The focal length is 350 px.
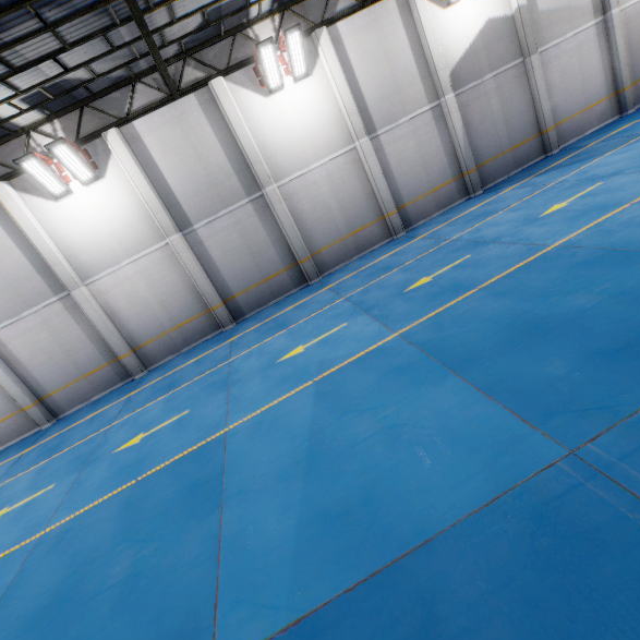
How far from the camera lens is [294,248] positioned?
1388cm

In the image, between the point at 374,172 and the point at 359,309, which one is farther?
the point at 374,172

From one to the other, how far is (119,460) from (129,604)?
14.2 ft

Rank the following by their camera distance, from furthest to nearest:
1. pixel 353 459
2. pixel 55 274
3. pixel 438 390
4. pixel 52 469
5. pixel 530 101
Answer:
pixel 530 101 > pixel 55 274 > pixel 52 469 > pixel 438 390 > pixel 353 459

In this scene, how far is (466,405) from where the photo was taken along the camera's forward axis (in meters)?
4.74

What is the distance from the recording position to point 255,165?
41.9ft

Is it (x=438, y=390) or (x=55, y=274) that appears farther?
(x=55, y=274)

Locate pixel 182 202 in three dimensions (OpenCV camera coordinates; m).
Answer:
(-5.10, -4.36, 12.76)

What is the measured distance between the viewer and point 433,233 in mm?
12862

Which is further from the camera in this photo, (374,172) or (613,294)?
(374,172)

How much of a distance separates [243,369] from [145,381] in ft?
18.6

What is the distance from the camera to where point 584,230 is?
7649 millimetres

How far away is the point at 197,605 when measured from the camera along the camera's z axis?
3903mm

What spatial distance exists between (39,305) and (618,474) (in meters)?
16.1

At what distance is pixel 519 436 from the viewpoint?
3967 mm

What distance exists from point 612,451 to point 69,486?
1007 centimetres

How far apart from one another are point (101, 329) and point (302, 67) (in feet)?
39.6

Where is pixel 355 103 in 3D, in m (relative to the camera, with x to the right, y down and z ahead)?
(1.36, -8.29, 13.24)

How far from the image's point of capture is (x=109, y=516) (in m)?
6.21

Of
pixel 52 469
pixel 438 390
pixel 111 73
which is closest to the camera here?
pixel 438 390

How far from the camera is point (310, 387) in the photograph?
7.03m

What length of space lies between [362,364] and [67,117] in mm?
12818

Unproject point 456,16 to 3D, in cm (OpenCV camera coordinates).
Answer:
(519, -1158, 1326)
